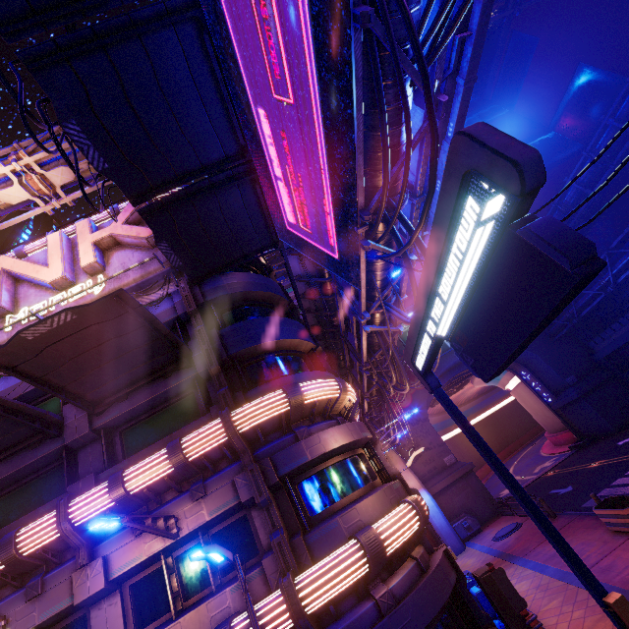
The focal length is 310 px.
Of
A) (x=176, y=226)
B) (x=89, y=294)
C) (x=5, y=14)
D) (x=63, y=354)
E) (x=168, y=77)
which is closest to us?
(x=5, y=14)

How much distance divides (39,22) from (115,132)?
231 cm

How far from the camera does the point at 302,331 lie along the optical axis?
47.3 feet

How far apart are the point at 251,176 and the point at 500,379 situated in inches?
1647

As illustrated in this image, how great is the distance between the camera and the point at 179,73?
8.31 m

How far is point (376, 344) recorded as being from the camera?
16.1m

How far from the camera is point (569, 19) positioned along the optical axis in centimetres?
2944

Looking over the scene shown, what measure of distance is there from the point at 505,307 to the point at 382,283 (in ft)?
27.7

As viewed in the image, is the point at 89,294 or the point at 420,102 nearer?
the point at 420,102

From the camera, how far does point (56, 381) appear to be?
33.0 ft

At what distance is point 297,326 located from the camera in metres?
14.4

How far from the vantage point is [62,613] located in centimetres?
868

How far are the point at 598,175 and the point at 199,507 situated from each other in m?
35.2

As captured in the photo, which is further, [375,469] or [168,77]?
[375,469]

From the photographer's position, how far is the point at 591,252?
8.45 feet

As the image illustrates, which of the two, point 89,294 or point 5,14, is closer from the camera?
point 5,14

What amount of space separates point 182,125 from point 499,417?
76.4m

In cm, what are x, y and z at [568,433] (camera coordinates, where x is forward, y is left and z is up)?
(3338, -2696, -1267)

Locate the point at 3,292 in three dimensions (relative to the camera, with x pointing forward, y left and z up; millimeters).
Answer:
(13336, 13190, 938)

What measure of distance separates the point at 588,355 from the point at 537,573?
26402mm

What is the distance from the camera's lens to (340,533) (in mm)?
8727

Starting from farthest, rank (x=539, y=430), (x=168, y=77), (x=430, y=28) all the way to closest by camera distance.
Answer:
(x=539, y=430)
(x=168, y=77)
(x=430, y=28)

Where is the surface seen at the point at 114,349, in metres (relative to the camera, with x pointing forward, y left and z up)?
(10.21, 6.49, -1.13)
